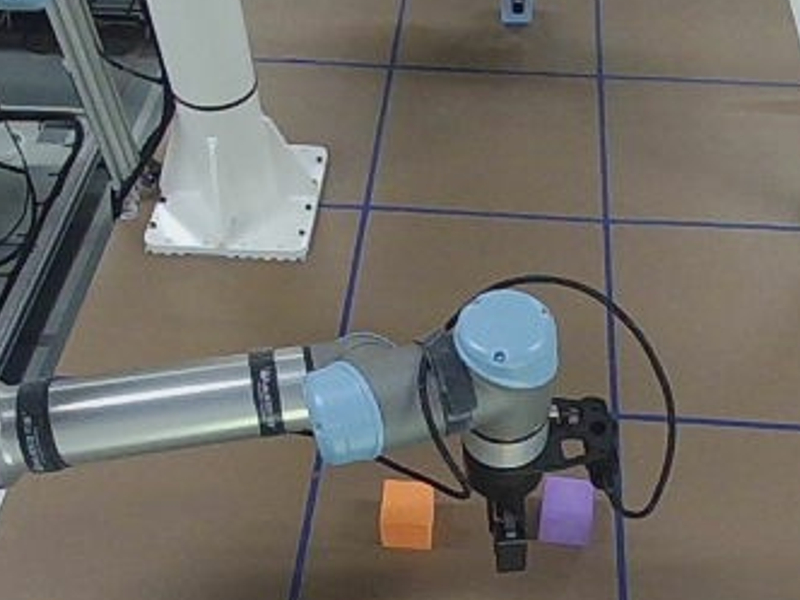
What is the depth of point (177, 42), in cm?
119.2
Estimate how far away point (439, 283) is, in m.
1.373
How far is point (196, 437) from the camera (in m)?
0.757
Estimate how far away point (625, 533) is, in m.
1.128
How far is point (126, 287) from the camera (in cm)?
136.4
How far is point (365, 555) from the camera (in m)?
1.106
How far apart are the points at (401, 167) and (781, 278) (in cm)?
65.5
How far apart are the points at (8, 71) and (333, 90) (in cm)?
208.3
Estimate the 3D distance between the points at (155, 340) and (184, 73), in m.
0.377
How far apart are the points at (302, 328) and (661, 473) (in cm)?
56.0
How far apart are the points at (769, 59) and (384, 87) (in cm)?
74.8
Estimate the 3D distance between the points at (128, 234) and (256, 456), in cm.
49.8
